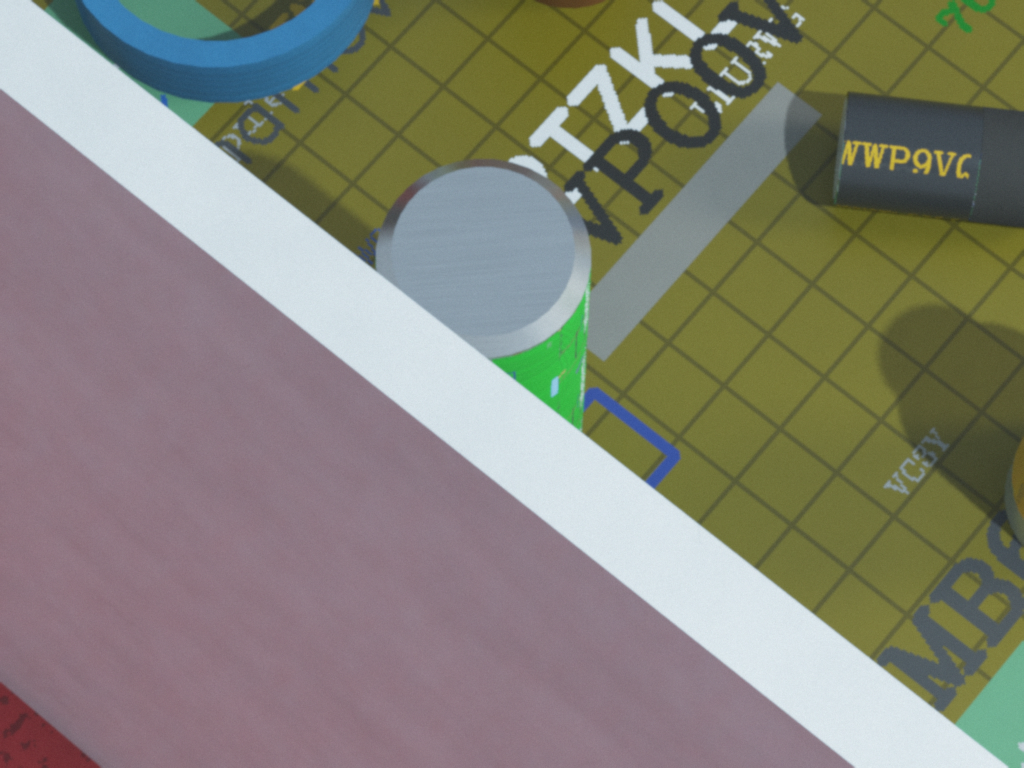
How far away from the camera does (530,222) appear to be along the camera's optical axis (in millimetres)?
818

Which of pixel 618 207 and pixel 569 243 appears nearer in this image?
pixel 569 243

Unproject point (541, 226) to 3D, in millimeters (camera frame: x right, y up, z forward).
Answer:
(7, 39, 818)

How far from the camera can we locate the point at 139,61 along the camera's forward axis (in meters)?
0.96

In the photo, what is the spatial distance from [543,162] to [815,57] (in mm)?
87

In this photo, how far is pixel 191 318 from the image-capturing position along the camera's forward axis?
30.70 inches

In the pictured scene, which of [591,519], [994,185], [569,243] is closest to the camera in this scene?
[591,519]

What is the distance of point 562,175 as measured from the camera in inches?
38.16

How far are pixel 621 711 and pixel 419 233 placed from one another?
128 mm

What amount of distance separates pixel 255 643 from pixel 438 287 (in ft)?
0.91

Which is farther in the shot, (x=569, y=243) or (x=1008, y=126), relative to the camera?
(x=1008, y=126)

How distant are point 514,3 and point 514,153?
0.05 meters

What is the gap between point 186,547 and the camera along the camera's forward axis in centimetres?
101.3

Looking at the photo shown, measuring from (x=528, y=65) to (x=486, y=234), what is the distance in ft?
0.57

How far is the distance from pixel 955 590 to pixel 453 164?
0.20 metres

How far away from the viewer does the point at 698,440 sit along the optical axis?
94.1 centimetres

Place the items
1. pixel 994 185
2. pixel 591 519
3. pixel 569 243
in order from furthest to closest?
pixel 994 185, pixel 569 243, pixel 591 519

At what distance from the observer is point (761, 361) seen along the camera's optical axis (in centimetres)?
94.9

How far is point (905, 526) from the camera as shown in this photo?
932 millimetres

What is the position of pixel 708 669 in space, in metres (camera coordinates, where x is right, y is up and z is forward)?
(0.041, -0.060, 0.703)

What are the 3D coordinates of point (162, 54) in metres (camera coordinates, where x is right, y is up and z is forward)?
(-0.100, 0.094, 0.956)

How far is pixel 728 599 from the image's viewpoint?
0.69 m
